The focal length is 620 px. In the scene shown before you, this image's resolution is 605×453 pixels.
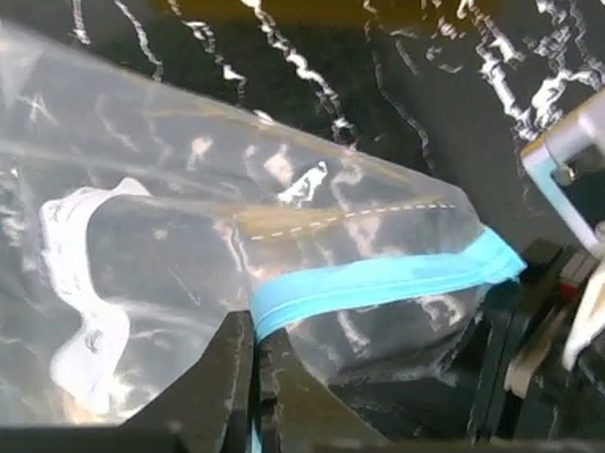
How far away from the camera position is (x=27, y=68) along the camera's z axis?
350mm

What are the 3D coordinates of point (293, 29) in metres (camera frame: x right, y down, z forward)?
(-0.006, -0.117, 0.374)

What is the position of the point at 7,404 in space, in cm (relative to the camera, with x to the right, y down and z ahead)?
(-16.1, 9.7, 32.2)

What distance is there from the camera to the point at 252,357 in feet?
0.370

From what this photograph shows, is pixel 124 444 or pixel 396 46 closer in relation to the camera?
pixel 124 444

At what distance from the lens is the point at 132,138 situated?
1.070 feet

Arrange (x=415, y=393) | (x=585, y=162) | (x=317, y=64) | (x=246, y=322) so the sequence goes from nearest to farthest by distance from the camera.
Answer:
(x=246, y=322) < (x=585, y=162) < (x=415, y=393) < (x=317, y=64)

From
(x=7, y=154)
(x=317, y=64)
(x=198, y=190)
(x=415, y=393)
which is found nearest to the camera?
(x=415, y=393)

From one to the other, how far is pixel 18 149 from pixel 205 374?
29.6 centimetres

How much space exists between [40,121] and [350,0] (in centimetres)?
19.7

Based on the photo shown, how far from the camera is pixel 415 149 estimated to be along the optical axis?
1.250 feet

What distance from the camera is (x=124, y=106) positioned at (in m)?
0.347

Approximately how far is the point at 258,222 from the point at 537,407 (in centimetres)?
16.6

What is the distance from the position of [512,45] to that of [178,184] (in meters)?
0.226

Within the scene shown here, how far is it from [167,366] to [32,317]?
0.078m

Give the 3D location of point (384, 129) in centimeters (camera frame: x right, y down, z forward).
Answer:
(4.9, -5.8, 37.9)

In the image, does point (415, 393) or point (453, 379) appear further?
point (415, 393)

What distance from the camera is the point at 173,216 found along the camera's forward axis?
31.7 cm

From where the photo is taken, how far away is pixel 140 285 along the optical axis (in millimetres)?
319

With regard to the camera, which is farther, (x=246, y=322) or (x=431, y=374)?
(x=431, y=374)

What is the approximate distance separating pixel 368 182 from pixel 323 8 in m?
0.108

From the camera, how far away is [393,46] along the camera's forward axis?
1.253 ft

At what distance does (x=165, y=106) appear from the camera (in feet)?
1.148
